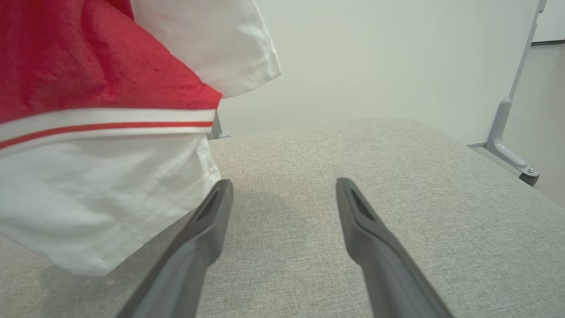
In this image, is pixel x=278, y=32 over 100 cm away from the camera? No
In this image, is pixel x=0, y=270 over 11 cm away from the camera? Yes
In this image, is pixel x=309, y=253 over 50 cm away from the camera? No
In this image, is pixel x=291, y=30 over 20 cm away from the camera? Yes
